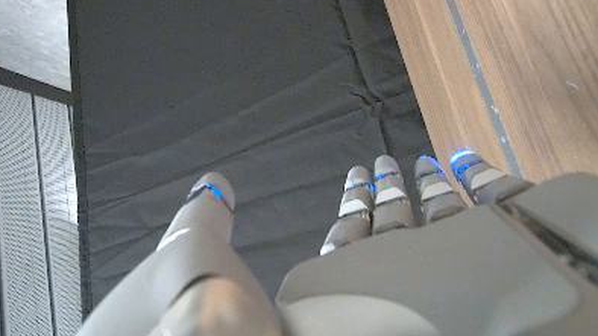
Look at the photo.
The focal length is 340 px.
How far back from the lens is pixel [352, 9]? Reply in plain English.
About 67.4 centimeters.

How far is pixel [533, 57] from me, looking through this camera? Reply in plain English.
Roughly 19.2 centimeters from the viewpoint.

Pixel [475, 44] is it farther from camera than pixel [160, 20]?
no

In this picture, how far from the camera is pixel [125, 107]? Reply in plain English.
About 86.9 centimeters from the camera.

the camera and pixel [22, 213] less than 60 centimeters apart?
no

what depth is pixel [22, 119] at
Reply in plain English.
Maybe 150.6 centimeters.

